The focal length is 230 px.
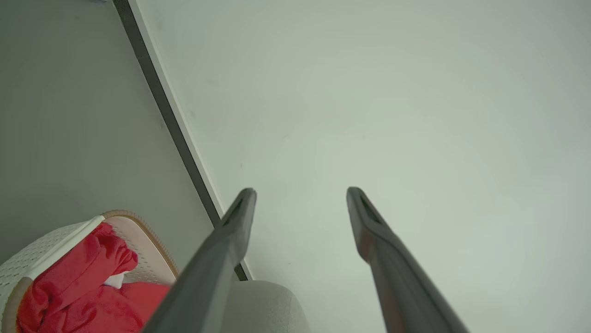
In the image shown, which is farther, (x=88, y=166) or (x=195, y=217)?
(x=195, y=217)

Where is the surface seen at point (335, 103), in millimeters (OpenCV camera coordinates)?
(115, -213, 653)

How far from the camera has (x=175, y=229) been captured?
0.70 metres

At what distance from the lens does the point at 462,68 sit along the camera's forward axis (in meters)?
0.58

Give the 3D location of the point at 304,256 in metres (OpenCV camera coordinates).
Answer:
(0.034, 0.330, 0.935)

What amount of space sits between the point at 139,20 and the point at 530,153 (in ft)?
3.91

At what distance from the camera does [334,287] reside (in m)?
1.00

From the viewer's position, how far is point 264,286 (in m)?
0.71

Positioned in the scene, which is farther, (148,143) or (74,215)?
(148,143)

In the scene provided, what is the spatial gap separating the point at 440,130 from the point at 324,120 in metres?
0.34

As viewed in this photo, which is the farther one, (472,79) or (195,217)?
(195,217)

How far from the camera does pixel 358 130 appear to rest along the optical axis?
68.3 centimetres

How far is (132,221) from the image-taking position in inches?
16.11

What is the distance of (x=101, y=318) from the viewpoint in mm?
330

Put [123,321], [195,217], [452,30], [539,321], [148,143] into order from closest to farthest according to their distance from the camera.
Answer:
[123,321] → [452,30] → [148,143] → [195,217] → [539,321]

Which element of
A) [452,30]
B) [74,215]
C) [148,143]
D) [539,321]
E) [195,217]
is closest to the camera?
[74,215]

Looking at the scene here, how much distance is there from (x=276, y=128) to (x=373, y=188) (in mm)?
378

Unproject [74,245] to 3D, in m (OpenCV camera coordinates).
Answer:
(-0.302, 0.093, 0.291)

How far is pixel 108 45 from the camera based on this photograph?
1.771 feet

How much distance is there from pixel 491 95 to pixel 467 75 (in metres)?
0.09

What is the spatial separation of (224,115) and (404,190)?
0.64 metres

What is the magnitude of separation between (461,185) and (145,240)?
896mm

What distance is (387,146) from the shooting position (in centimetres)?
69.8
